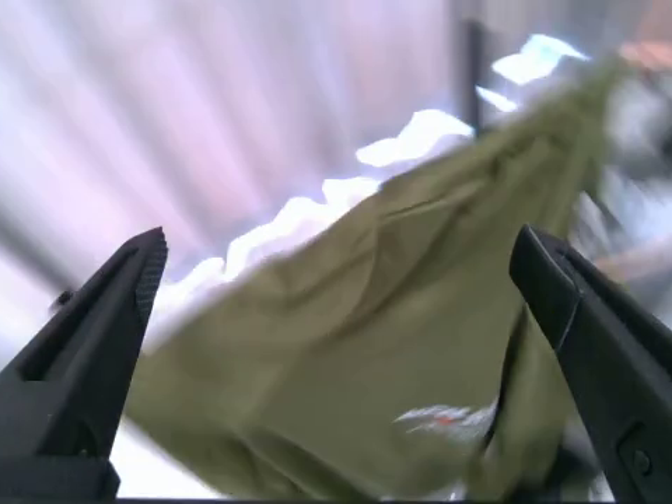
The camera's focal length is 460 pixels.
Input: Can you see whether the surface at [417, 119] or the surface at [244, 136] is farther from the camera? Tell me briefly.
Output: The surface at [417, 119], by depth.
Input: Camera distance of the surface at [189, 67]? Round it. Tell me briefly.
Output: It's 115 centimeters away.
Input: I want to know how far the surface at [100, 49] is from the camera. Round it. Tell me briefly.
Output: Around 102 centimeters.
Input: which of the surface at [48, 280] and the surface at [431, 38] does the camera see from farther away
Tell me briefly.
Output: Probably the surface at [431, 38].
Input: What is the distance between the camera and the surface at [244, 189]? Round it. Tell me briefly.
Output: It's 148 centimeters away.
